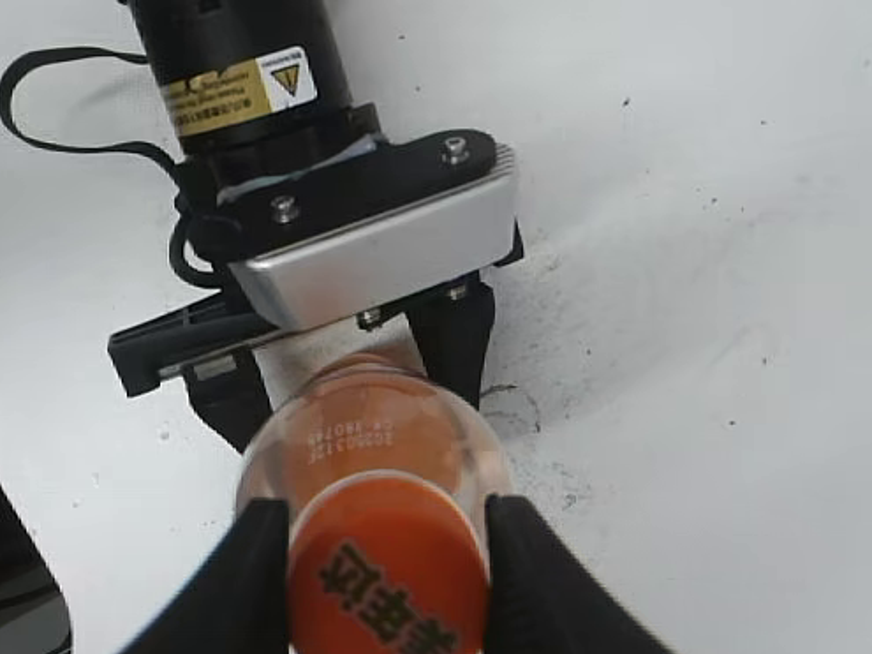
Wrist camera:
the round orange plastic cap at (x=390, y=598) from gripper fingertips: 0.9 cm.
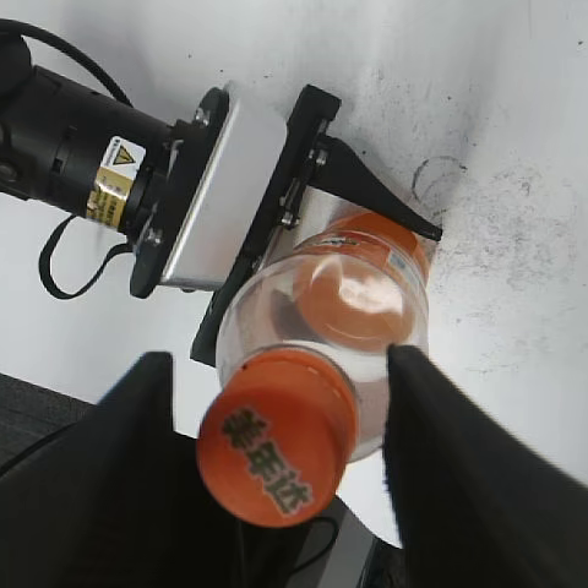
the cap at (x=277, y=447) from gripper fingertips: 1.7 cm.
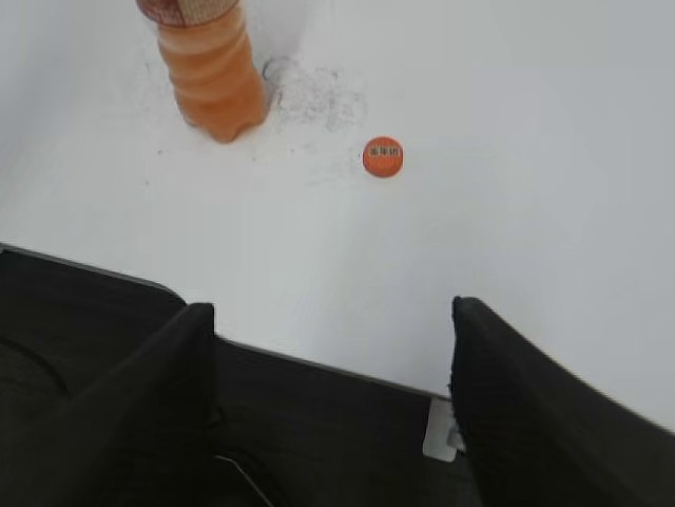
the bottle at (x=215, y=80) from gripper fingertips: 24.8 cm.
